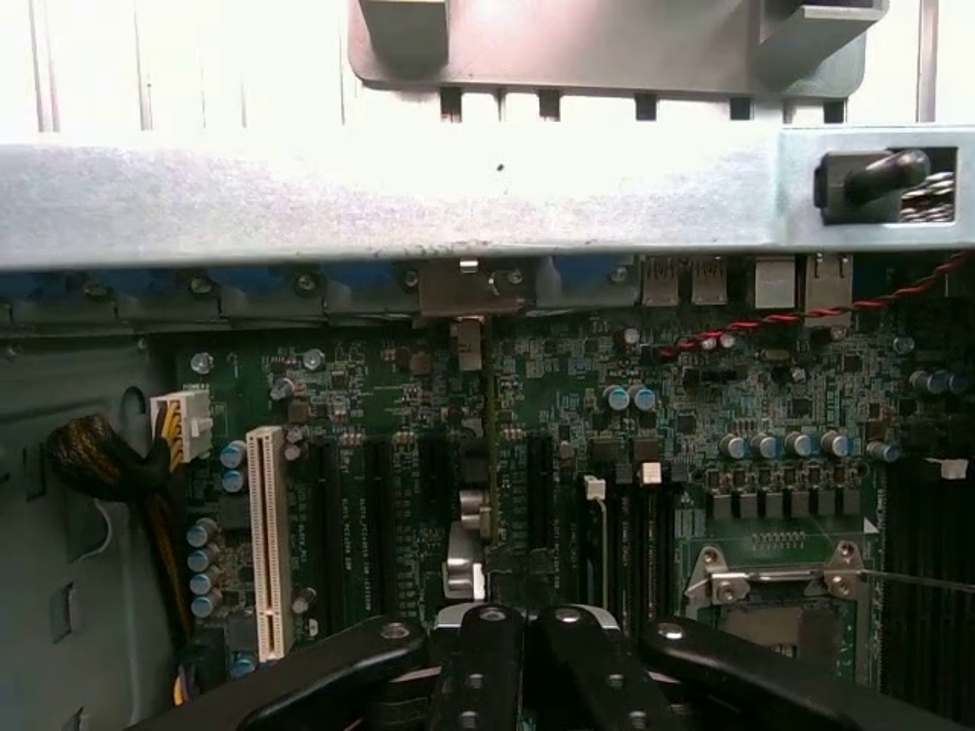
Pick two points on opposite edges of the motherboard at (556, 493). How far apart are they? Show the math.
Physical size: about 27.5 cm
Opposite edges: (186, 499), (887, 489)
Size in the image = sqrt((887 - 186)^2 + (499 - 489)^2) = 701 px
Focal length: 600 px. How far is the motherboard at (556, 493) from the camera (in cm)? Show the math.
Distance from the camera = focal length * physical size / size in the image = 600 * 27.5 / 701 = 23.5 cm
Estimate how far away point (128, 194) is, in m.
0.074
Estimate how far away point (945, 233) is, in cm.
8.1
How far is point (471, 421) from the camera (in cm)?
22.9
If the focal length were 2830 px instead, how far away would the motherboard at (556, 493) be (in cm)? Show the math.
Distance from the camera = focal length * physical size / size in the image = 2830 * 27.5 / 701 = 111.0 cm
